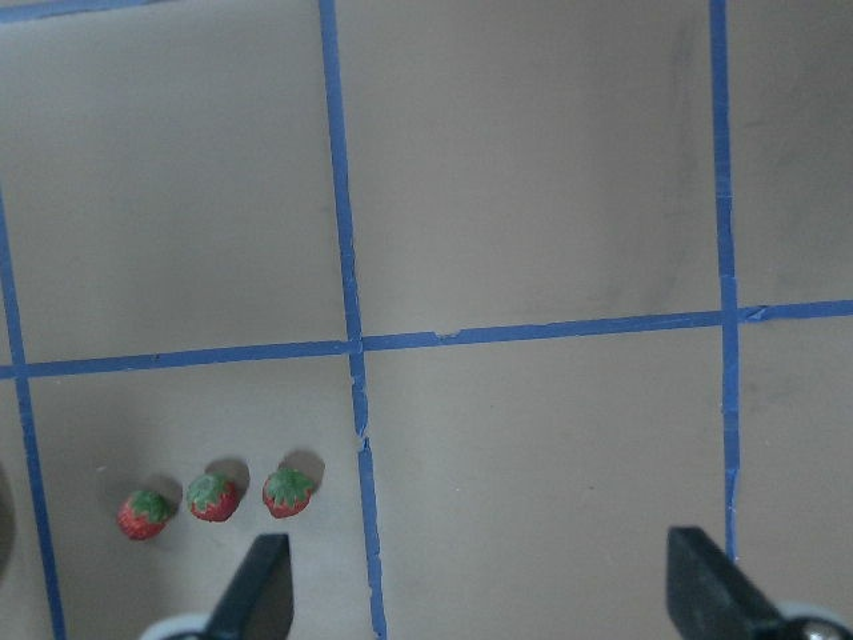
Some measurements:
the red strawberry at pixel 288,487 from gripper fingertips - 0.266 m
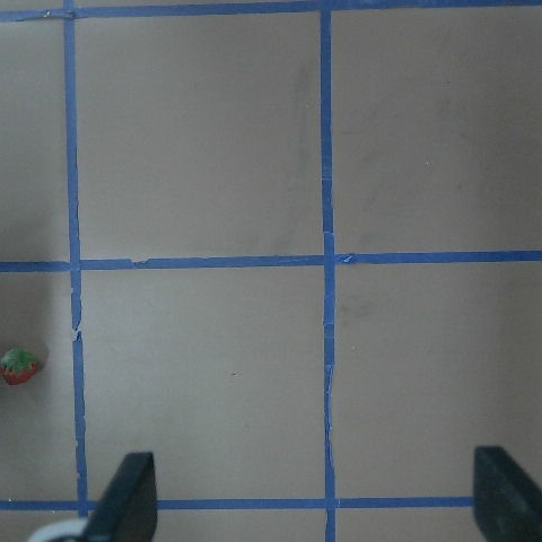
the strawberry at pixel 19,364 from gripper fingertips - 0.406 m
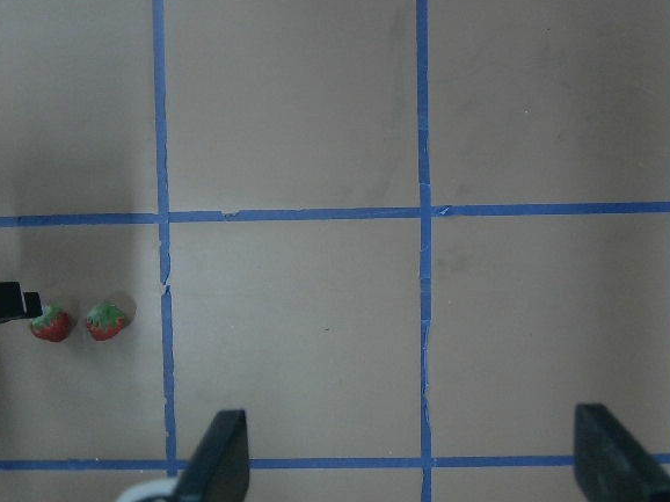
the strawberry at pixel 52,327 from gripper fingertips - 0.438 m
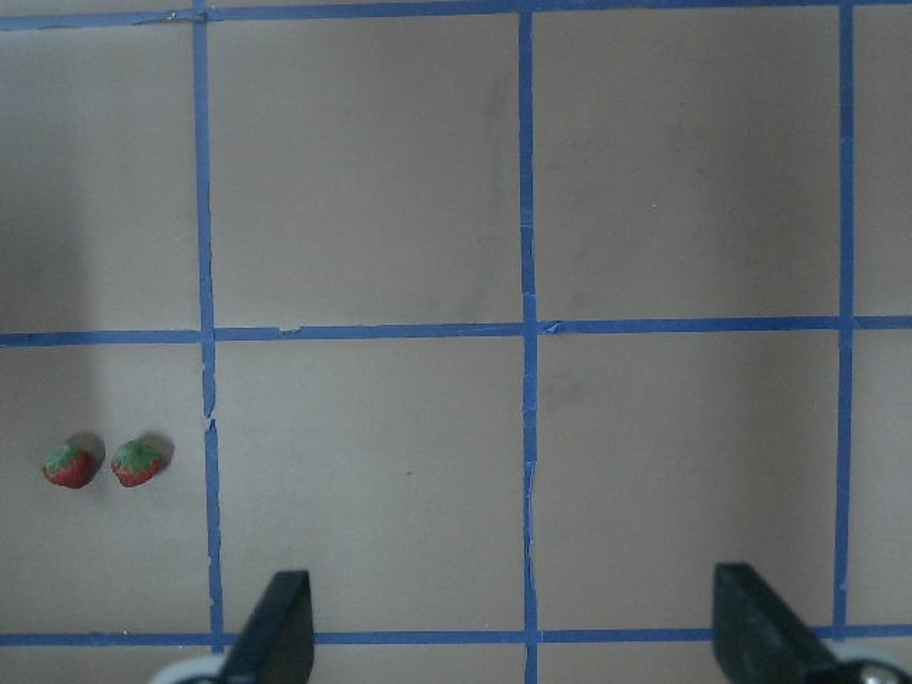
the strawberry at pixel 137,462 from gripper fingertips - 0.405 m
